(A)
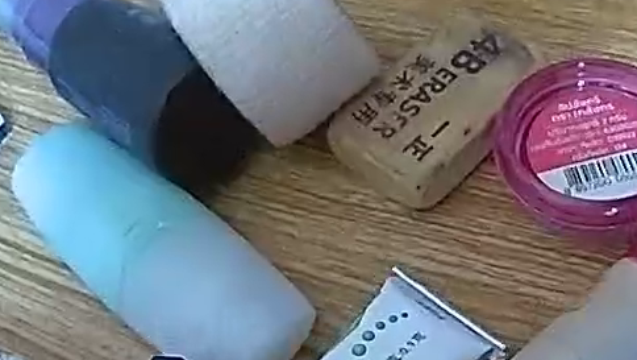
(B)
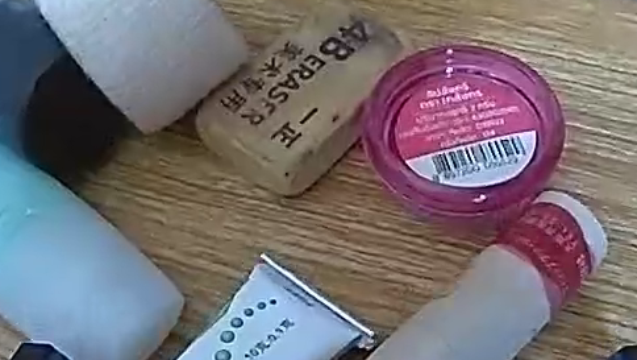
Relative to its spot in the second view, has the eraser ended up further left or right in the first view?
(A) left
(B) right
B
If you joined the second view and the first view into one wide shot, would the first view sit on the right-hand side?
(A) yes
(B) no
B
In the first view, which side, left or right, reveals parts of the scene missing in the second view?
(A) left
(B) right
A
